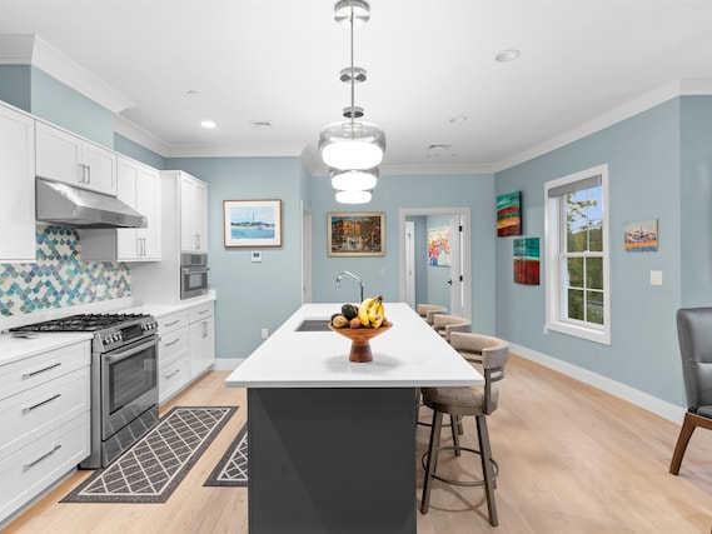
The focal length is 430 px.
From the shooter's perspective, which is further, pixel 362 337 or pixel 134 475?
pixel 134 475

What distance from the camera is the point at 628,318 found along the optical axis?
3.88 m

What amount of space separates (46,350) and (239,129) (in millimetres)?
2880

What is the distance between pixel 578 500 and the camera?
230cm

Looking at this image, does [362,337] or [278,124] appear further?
[278,124]

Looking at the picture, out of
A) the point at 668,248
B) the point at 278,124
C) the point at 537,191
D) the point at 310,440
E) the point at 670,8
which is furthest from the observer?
the point at 537,191

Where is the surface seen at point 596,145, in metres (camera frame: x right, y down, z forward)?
(2.39, -1.21, 4.26)

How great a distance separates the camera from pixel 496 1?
2.29 metres

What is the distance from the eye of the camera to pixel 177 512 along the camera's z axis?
7.19ft

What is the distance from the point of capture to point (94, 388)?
104 inches

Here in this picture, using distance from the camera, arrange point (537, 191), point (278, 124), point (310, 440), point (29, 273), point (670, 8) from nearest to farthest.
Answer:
point (310, 440)
point (670, 8)
point (29, 273)
point (278, 124)
point (537, 191)

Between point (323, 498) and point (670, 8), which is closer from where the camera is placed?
point (323, 498)

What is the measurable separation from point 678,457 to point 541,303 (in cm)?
279

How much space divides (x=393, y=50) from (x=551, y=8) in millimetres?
931

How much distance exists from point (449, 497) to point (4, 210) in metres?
2.90

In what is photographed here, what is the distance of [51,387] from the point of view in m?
2.31

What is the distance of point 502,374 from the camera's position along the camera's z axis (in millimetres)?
2137

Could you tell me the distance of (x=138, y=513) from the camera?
7.18ft

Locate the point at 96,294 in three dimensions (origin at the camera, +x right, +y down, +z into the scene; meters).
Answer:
(-2.23, 0.24, 3.65)

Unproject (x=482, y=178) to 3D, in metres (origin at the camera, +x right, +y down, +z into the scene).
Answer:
(1.85, -1.30, 6.25)

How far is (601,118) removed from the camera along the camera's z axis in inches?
163

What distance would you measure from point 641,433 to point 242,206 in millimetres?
4367

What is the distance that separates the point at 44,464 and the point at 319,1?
2880 millimetres
